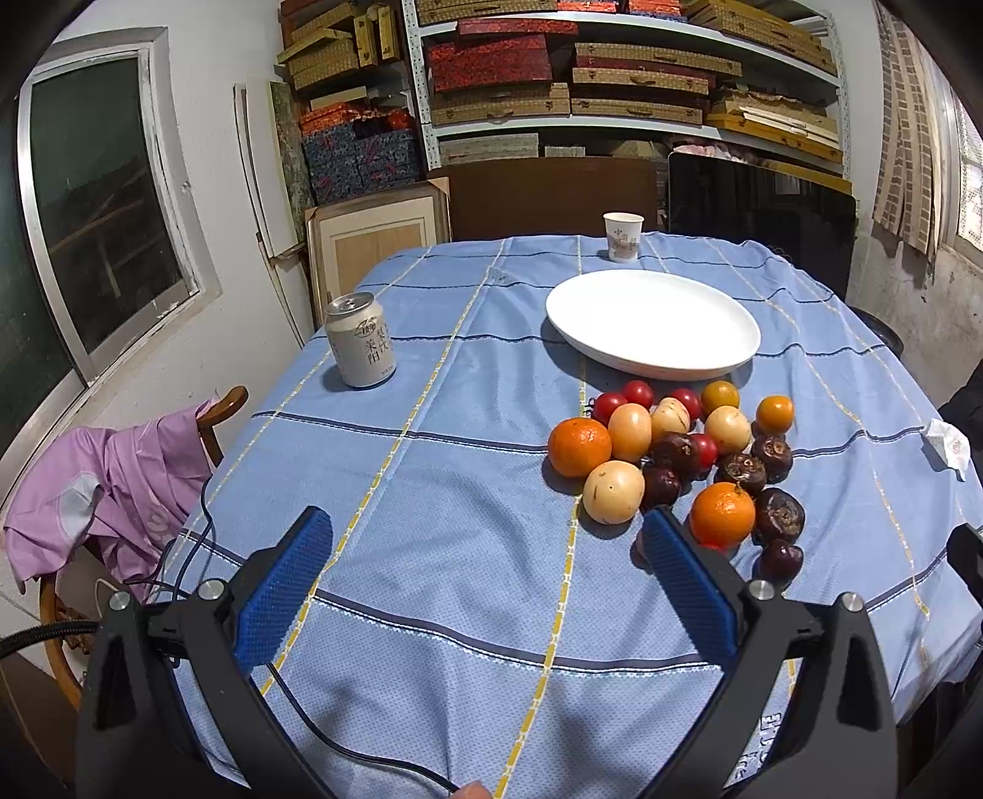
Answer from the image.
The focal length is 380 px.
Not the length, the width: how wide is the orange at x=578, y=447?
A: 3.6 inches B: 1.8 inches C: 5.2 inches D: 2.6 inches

B

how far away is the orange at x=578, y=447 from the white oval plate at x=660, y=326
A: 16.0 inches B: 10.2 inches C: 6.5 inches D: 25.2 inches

B

